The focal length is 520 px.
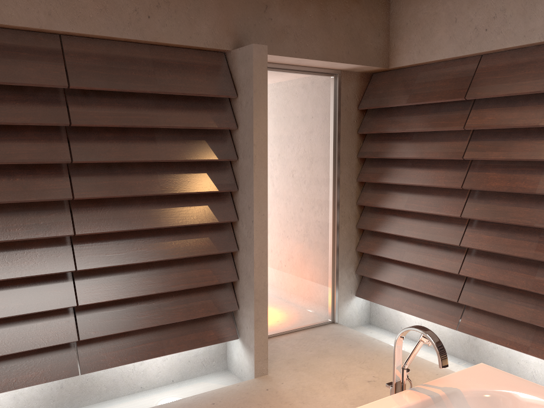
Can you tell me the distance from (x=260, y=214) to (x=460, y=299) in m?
1.47

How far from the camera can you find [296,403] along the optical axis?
2895 millimetres

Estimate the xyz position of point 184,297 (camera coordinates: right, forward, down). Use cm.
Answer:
(-53, 316, 56)

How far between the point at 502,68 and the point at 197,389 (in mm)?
2707

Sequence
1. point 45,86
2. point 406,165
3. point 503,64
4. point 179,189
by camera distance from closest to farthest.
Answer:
point 45,86
point 179,189
point 503,64
point 406,165

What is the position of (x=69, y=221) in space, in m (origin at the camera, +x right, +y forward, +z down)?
(-1.06, 2.72, 0.09)

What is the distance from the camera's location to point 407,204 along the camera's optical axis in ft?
12.5

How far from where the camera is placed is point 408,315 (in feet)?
13.4

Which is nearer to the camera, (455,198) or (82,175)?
(82,175)

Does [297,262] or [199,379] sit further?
[297,262]

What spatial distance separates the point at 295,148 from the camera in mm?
3892

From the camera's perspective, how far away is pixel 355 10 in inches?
147

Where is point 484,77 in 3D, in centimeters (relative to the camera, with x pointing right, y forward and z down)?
(133, 330, -79)

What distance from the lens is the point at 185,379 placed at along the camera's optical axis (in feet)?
11.0

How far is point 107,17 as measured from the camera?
2781 mm

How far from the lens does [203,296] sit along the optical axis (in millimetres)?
3226

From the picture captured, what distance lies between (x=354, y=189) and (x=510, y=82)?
1456 millimetres

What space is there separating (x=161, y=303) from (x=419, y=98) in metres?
2.21

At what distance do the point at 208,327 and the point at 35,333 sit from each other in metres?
1.01

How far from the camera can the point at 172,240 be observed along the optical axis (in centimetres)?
307

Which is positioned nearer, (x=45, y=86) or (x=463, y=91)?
(x=45, y=86)

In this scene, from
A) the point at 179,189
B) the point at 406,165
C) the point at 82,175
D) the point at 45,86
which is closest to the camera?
the point at 45,86

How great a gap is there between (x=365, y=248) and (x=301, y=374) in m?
1.28
